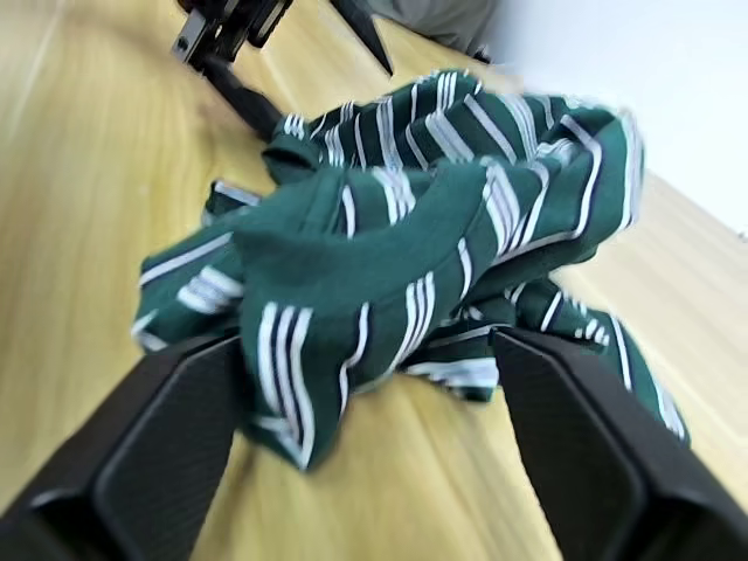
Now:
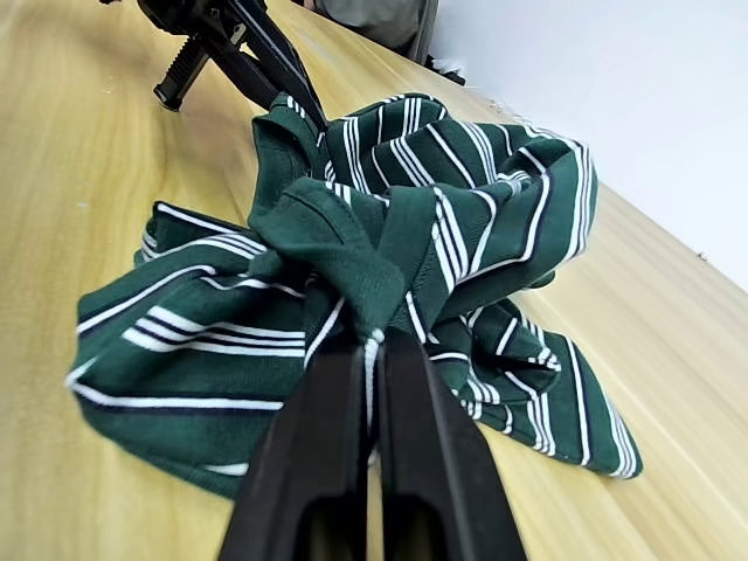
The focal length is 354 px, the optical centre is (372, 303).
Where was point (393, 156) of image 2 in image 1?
[428, 132]
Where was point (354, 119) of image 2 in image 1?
[388, 99]
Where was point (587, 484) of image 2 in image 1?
hidden
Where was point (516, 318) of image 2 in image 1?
[559, 292]
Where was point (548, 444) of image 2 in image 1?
hidden
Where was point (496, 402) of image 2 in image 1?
hidden
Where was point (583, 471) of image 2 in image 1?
hidden
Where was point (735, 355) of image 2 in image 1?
out of view
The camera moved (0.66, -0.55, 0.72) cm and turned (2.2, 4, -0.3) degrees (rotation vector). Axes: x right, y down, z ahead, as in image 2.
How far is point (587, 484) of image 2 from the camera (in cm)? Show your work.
In image 1: hidden, so can't triangulate
Depth by eye ≈ 15.2 cm
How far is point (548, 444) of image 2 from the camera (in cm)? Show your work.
In image 1: hidden, so can't triangulate
Depth by eye ≈ 15.3 cm
